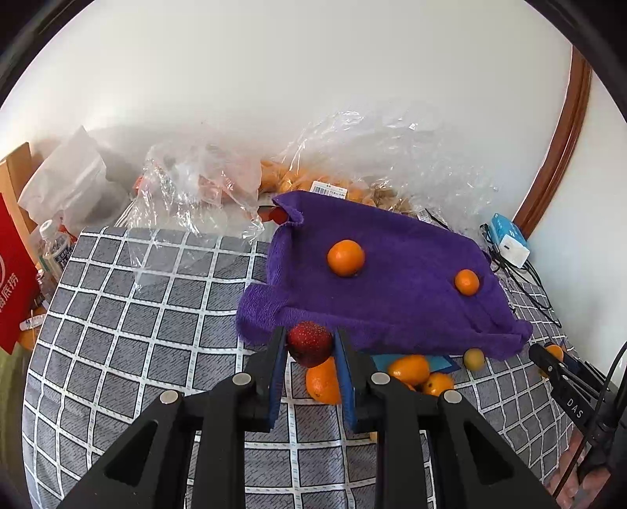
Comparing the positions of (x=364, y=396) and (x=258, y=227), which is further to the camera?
(x=258, y=227)

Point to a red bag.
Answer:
(14, 274)

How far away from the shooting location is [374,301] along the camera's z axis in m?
0.260

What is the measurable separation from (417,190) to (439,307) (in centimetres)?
23.6

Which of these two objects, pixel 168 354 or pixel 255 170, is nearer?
pixel 168 354

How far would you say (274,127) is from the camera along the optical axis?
37.6 centimetres

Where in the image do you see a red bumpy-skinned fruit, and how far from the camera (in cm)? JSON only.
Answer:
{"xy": [310, 343], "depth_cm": 10.9}

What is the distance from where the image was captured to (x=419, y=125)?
0.374 m

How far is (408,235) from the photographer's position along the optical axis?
1.168 feet

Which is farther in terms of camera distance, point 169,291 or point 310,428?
point 169,291

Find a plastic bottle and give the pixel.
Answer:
[55,247]

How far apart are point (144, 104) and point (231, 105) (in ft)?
0.609

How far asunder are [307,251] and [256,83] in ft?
1.033

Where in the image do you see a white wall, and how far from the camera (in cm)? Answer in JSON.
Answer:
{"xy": [274, 98], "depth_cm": 33.8}

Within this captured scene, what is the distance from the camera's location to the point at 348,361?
8.8cm

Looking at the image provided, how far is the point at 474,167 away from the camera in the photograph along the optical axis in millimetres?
433

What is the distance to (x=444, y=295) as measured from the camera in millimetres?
289

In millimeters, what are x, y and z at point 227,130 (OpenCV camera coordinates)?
(-150, -260, 371)

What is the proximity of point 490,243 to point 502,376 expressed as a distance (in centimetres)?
35.5

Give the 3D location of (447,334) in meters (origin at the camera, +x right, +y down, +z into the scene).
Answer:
(0.139, 0.063, 0.209)

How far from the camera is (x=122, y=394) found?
0.135m
